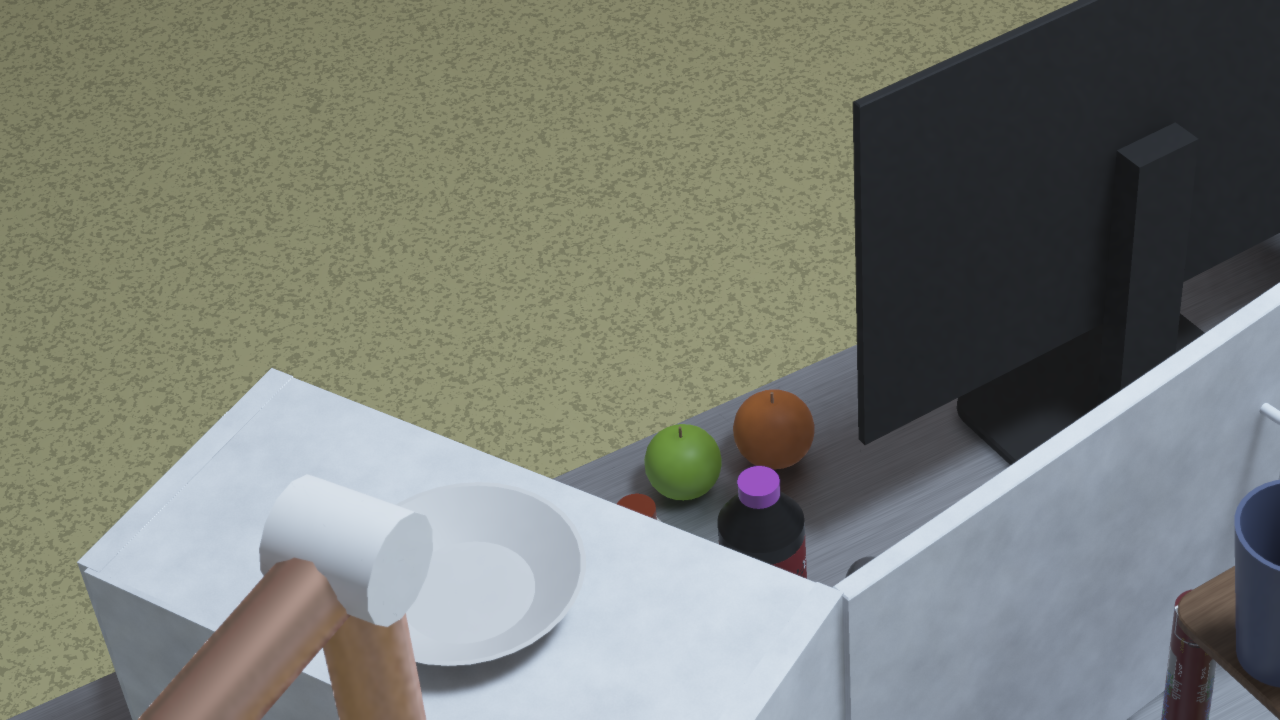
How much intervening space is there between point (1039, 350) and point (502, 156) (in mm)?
2046

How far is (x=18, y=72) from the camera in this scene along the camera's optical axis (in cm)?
402.2

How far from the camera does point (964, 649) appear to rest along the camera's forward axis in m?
1.465

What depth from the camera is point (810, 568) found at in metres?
1.806

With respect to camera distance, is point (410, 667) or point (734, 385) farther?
point (734, 385)

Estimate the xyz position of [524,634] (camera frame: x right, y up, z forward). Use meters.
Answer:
(-0.065, -0.154, 1.324)

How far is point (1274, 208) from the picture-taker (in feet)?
6.101

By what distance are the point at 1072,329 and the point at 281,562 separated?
0.907m

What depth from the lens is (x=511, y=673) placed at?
52.12 inches

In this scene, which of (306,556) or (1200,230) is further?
(1200,230)

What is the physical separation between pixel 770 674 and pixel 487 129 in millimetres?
2574

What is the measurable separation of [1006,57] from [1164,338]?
1.142 feet

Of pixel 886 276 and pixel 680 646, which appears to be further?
pixel 886 276

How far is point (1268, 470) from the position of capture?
1.615 metres

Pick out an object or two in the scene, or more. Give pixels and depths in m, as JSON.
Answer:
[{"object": "monitor", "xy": [1057, 209], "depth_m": 1.709}]

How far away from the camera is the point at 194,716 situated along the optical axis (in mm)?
1018

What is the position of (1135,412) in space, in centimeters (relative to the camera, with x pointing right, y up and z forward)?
(30.4, -3.2, 145.0)

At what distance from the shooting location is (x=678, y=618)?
4.410 ft
